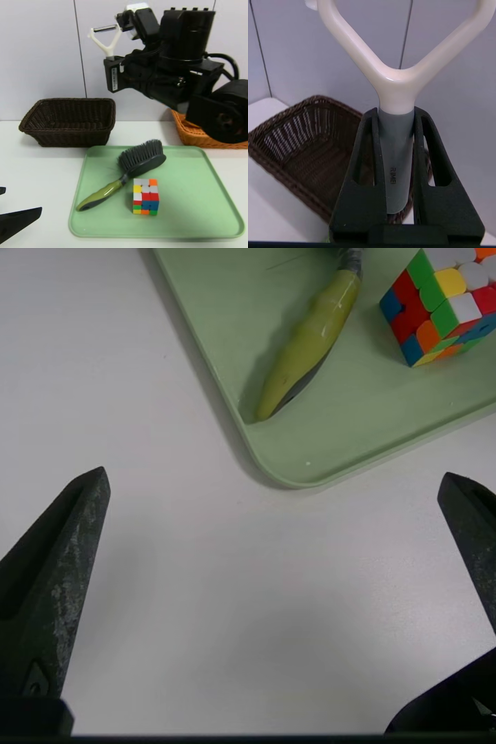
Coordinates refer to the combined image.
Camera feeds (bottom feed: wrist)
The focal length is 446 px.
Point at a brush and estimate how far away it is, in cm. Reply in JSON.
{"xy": [311, 339], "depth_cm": 27.4}
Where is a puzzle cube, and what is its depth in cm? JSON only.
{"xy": [449, 299], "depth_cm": 26.4}
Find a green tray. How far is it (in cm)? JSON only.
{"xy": [349, 434], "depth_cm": 29.7}
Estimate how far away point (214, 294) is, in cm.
29.9
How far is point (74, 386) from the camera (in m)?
0.272
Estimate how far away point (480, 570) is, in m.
0.103
